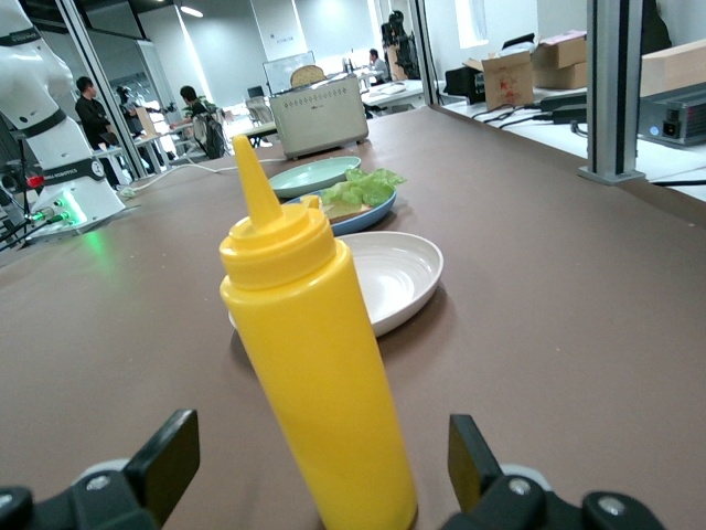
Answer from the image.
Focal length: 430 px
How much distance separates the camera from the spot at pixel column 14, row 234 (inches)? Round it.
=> Approx. 39 in.
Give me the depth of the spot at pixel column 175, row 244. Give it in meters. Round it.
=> Approx. 0.71 m.
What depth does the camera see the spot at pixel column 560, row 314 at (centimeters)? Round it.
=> Approx. 31 cm.
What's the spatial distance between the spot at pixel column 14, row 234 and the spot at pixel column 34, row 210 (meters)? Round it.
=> Approx. 0.08 m.
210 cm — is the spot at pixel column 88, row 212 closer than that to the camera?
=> Yes.
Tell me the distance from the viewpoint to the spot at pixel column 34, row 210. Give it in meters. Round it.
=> Approx. 0.99 m.
